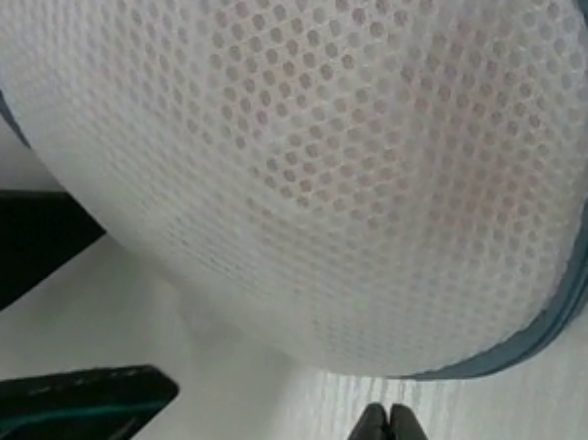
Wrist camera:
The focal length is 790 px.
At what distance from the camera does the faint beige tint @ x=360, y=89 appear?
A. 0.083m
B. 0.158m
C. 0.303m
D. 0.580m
B
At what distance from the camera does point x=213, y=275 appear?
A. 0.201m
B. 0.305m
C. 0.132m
A
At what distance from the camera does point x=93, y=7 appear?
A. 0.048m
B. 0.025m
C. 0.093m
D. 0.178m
D
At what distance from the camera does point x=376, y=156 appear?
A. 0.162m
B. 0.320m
A
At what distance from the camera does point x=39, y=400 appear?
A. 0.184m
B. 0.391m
A
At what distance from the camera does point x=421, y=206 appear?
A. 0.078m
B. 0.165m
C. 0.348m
B
